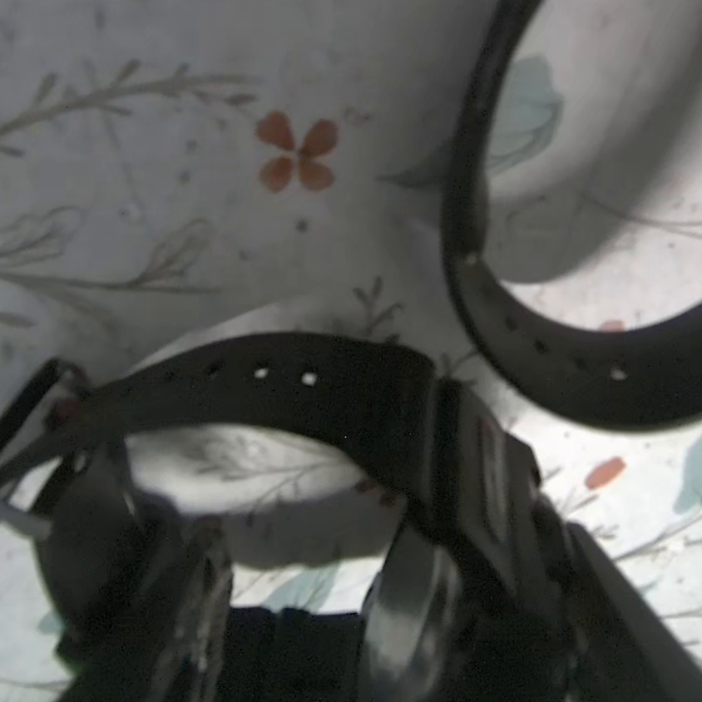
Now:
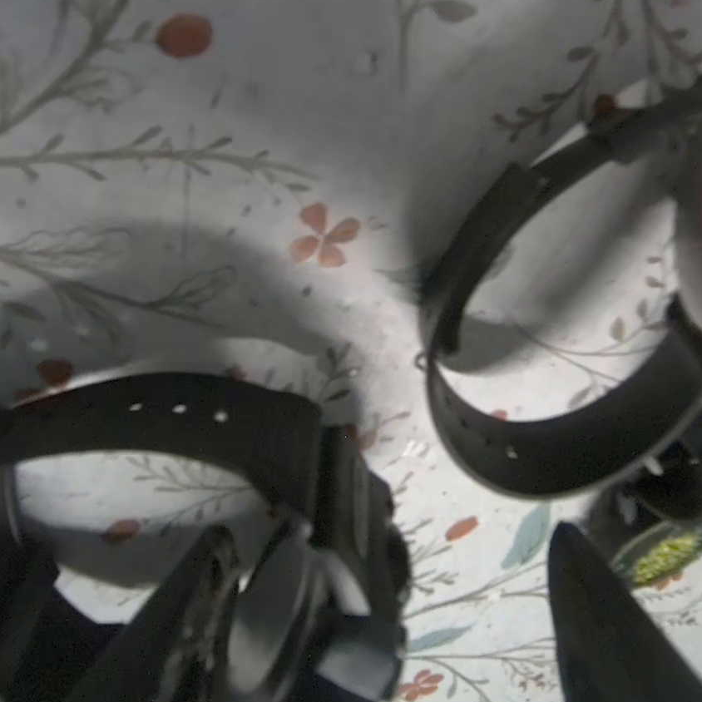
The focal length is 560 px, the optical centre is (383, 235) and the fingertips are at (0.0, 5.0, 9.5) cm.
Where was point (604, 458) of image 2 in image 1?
out of view
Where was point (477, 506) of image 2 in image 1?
[615, 445]
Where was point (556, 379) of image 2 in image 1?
[682, 264]
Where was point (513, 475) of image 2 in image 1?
[613, 402]
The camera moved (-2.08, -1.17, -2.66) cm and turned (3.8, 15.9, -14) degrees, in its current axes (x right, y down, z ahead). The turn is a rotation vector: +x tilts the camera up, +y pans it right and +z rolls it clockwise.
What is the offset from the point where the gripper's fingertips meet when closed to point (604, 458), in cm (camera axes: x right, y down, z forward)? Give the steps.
Same point in image 1: out of view, so can't triangulate
Depth: about 10.5 cm
Right of the camera: about 4.1 cm
Down from the camera: about 3.9 cm
From the fingertips = (right, down, depth) - fingertips = (4.1, 3.9, 10.5) - (0.0, 5.0, 9.5) = (4.1, -1.1, 1.0) cm
If I closed now, would that point be between the fingertips? maybe
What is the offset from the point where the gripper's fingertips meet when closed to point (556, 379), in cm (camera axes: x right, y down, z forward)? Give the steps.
Same point in image 1: (682, 264)
Lens distortion: small
Corrected for the turn = (682, 264) rotated by (-3.8, -15.9, 14) degrees = (489, 344)
Disparity in x = 489 - 556 = -67 px
Pixels from centre = 489 - 383 = 106 px
Depth = (focal length * move right - pixels from centre * move ahead) / disparity = (560 * (-2.08) - 106 * (-2.66)) / (-67) = (-1164.8 - (-281.96)) / (-67) = -882.84 / (-67) = 13.2 cm
Right of the camera: about 4.0 cm
Down from the camera: about 3.2 cm
From the fingertips = (right, down, depth) - fingertips = (4.0, 3.2, 13.2) - (0.0, 5.0, 9.5) = (4.0, -1.8, 3.7) cm
If I closed now, would that point be between the fingertips? no
